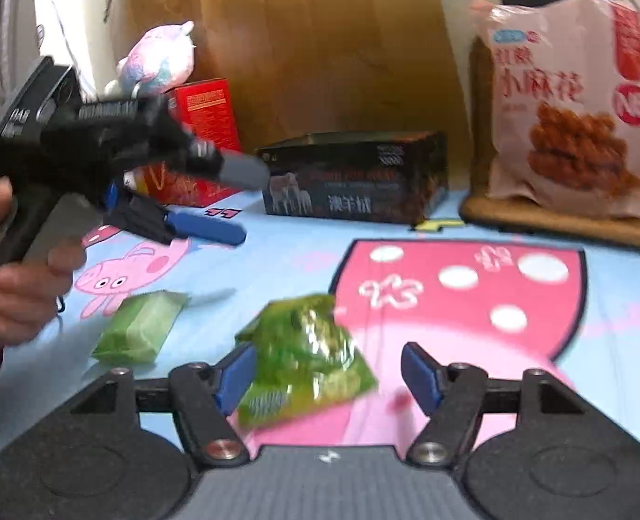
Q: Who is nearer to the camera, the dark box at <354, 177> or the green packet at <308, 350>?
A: Weighing the dark box at <354, 177> against the green packet at <308, 350> for camera distance, the nearer is the green packet.
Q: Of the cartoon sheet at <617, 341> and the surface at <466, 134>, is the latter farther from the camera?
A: Yes
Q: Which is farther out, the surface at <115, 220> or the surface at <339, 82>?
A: Depth comparison of the surface at <115, 220> and the surface at <339, 82>: the farther is the surface at <339, 82>.
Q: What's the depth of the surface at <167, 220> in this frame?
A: Relative to the camera, the surface at <167, 220> sits at a depth of 0.225 metres.
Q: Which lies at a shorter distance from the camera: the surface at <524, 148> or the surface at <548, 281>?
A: Of the surface at <524, 148> and the surface at <548, 281>, the one in front from the camera's view is the surface at <548, 281>.
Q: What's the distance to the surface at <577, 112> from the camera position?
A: The picture puts the surface at <577, 112> at a depth of 0.247 metres.
